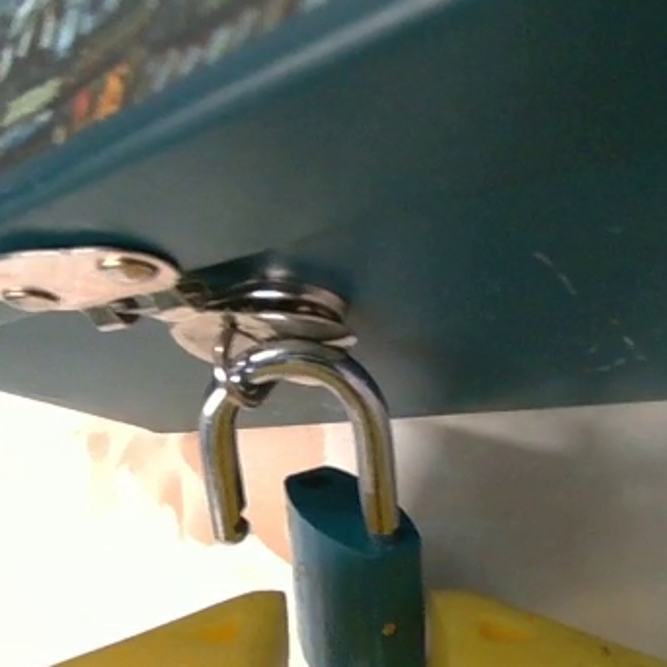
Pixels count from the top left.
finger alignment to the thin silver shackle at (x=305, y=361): Left 6 millimetres, up 37 millimetres.
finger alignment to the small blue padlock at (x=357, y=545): Left 0 millimetres, up 14 millimetres.
